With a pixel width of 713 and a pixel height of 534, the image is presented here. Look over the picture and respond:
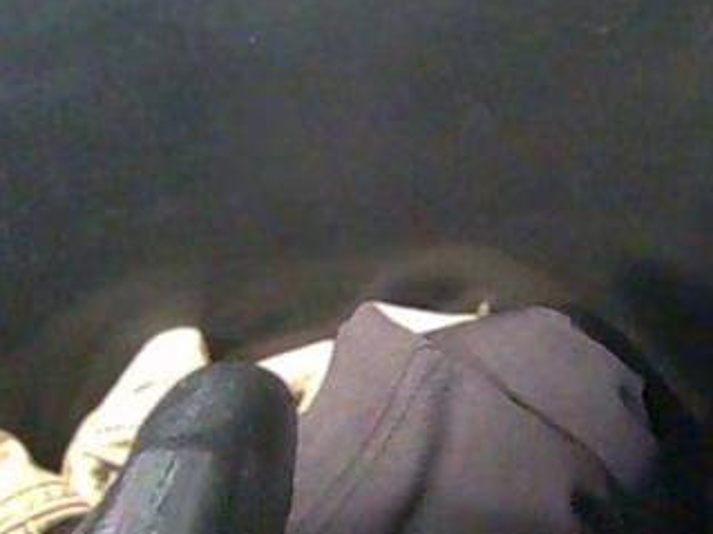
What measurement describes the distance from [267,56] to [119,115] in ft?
0.136

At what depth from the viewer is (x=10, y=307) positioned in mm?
255

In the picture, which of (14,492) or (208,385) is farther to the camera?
(14,492)

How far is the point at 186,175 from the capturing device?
0.804 feet

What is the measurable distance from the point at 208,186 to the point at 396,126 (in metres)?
0.055

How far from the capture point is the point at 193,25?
0.703 ft

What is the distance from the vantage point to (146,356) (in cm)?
26.3

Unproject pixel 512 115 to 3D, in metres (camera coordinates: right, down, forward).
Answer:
(0.036, -0.035, 0.209)

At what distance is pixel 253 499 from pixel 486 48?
0.142 meters

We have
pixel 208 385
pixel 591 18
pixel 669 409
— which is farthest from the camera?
pixel 669 409

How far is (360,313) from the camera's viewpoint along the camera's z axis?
232 millimetres

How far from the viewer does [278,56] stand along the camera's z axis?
0.218 meters

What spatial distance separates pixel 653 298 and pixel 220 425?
0.167 meters

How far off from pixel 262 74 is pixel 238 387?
5.69 inches

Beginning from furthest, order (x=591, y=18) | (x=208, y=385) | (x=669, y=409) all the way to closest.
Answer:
1. (x=669, y=409)
2. (x=591, y=18)
3. (x=208, y=385)

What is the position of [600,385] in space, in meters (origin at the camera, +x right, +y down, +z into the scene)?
(0.059, 0.029, 0.215)

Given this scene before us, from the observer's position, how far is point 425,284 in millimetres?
261

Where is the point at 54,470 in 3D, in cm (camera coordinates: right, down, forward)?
(-8.3, 5.7, 25.7)

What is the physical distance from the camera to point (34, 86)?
22.5 centimetres

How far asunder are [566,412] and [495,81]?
78 millimetres

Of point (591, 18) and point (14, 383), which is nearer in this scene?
point (591, 18)

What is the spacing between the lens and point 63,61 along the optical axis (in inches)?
8.74

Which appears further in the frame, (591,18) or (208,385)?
(591,18)
